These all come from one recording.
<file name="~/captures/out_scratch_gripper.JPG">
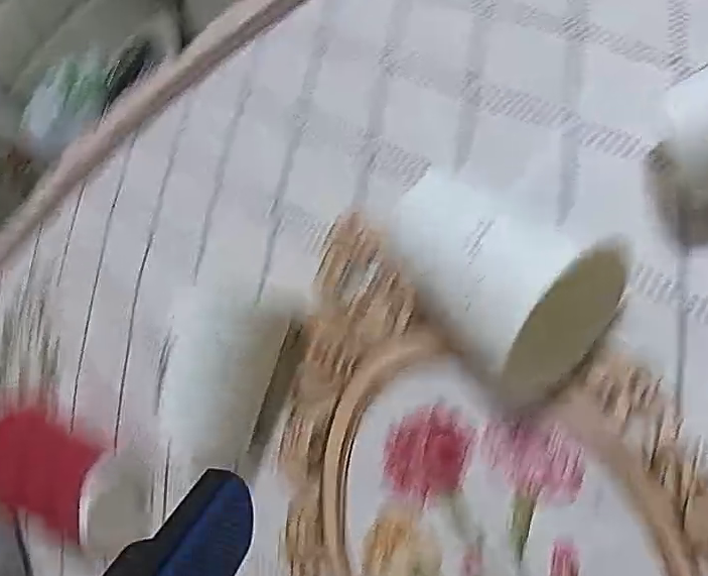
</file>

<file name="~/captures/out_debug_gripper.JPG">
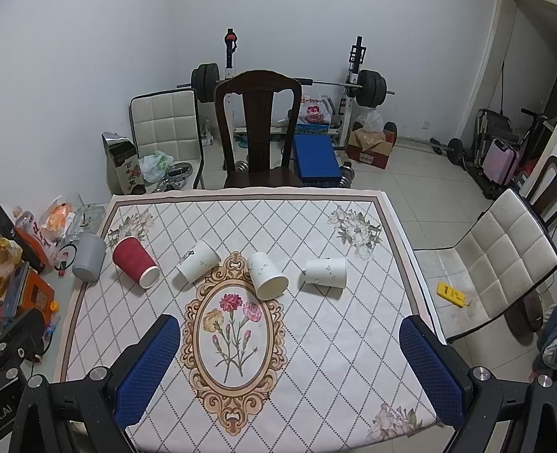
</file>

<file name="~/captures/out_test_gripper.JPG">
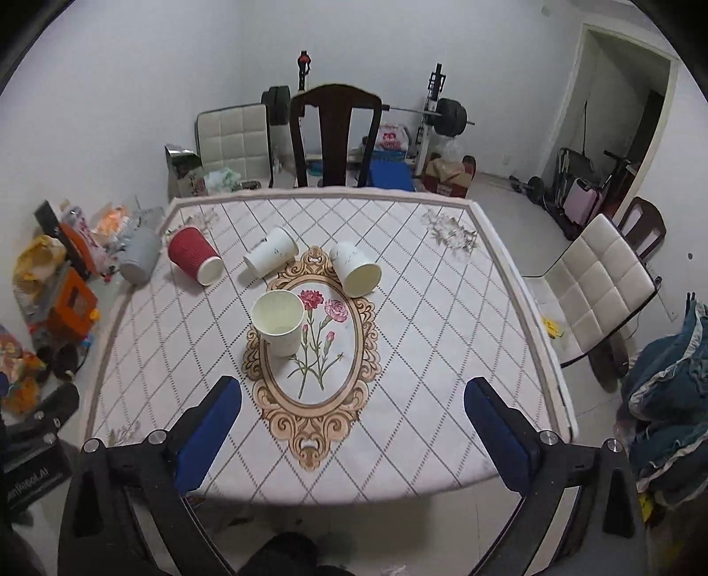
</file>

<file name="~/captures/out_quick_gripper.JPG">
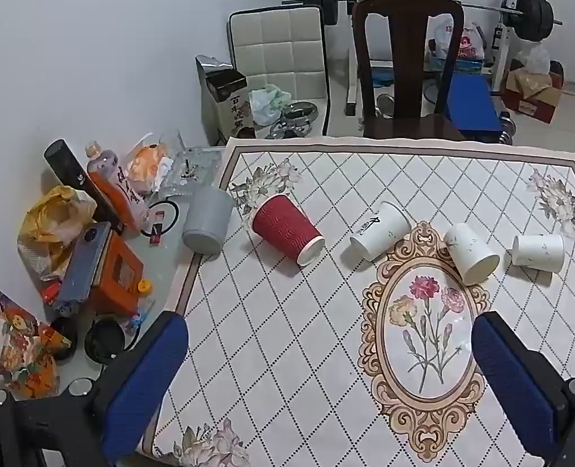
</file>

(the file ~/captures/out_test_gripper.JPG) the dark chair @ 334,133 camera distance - 106.9 centimeters.
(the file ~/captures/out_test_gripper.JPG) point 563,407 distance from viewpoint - 36.2 centimeters.
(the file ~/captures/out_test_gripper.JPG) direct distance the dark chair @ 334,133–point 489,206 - 165.5 centimeters.
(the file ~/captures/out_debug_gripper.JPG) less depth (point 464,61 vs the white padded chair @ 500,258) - The white padded chair @ 500,258.
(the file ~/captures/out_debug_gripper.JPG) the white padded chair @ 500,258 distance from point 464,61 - 230.5 centimeters.
